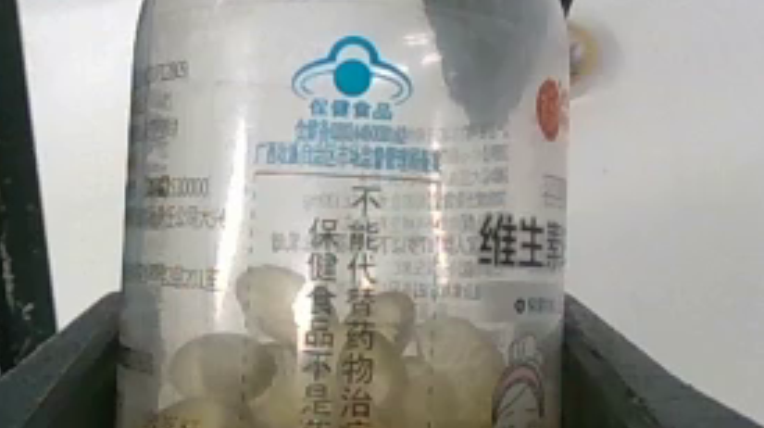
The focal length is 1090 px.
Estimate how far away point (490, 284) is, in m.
0.110
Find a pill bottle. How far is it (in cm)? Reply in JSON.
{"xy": [345, 268], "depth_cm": 10.5}
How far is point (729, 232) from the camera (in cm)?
49.4
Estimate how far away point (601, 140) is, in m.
0.520
